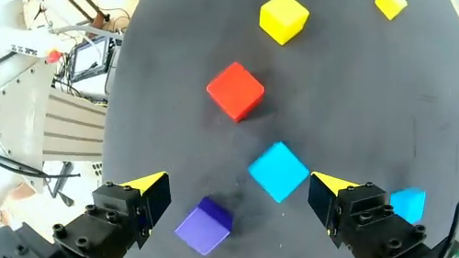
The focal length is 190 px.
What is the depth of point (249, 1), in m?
0.183
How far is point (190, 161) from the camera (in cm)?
15.1
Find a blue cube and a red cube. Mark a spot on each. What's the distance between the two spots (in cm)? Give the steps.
Blue cube: at (277, 170), depth ≈ 12.1 cm
Red cube: at (235, 89), depth ≈ 13.2 cm
Offset across the image ≈ 6.0 cm
Depth offset = 13.2 − 12.1 = 1.1 cm
Distance = √(offset across the image² + depth offset²) = √(6.0² + 1.1²) = 6.1 cm
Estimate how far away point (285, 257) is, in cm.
13.3
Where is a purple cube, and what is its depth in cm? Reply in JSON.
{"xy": [203, 226], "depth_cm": 11.2}
